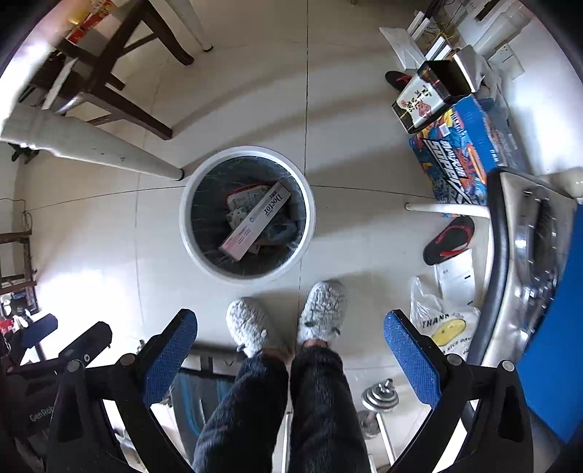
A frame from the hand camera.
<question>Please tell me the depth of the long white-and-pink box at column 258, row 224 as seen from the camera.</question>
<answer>0.477 metres.</answer>
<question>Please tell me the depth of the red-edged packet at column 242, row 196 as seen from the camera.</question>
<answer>0.537 metres.</answer>
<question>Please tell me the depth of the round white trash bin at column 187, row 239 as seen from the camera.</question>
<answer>0.393 metres.</answer>
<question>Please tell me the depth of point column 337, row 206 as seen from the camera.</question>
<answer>0.640 metres.</answer>
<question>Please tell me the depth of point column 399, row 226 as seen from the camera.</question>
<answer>0.635 metres.</answer>
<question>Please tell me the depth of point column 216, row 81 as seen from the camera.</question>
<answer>0.618 metres.</answer>
